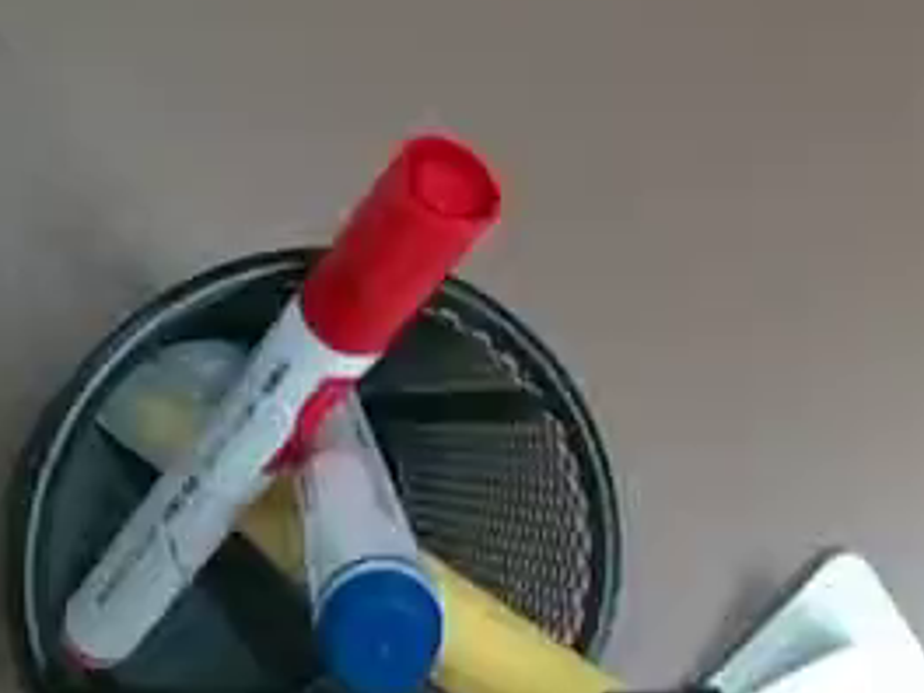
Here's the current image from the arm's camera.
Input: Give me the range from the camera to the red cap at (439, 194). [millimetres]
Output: The camera is 169 millimetres from the red cap at (439, 194).
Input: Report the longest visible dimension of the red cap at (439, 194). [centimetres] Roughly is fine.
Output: Approximately 3 centimetres.
